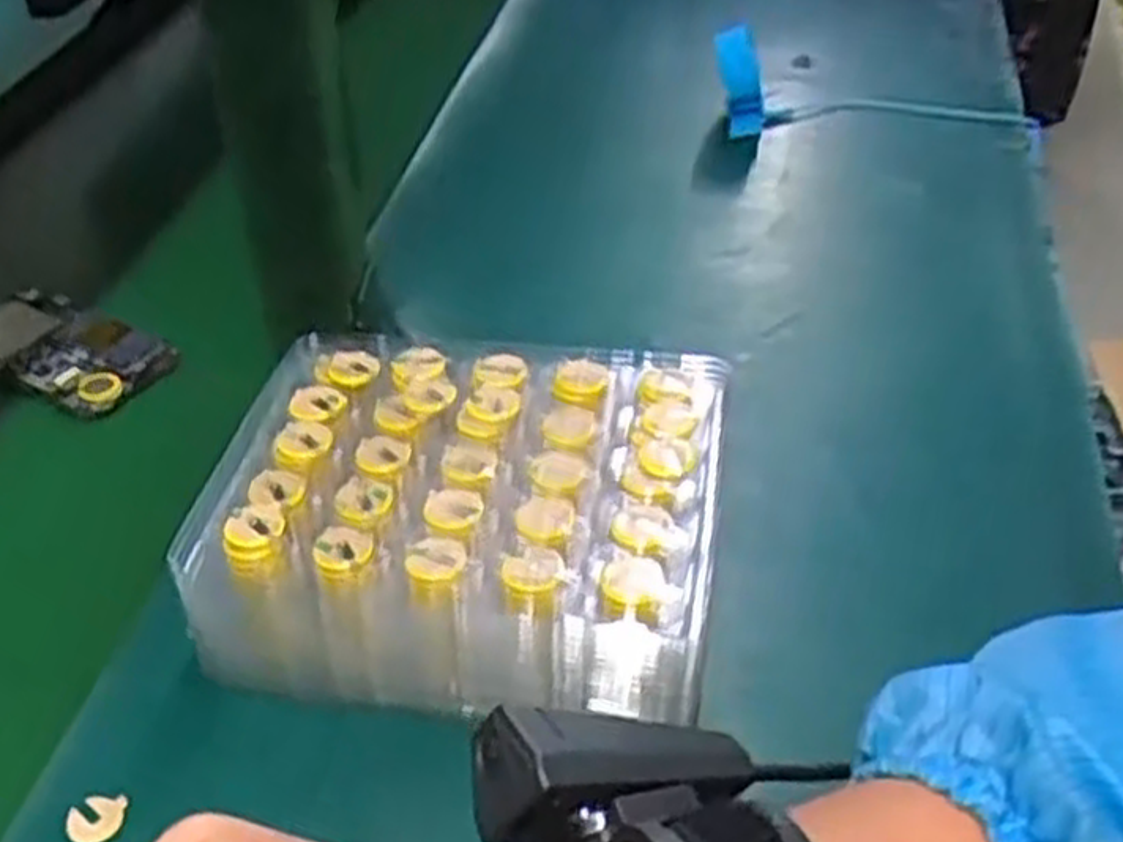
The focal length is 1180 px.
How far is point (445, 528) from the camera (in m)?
0.399
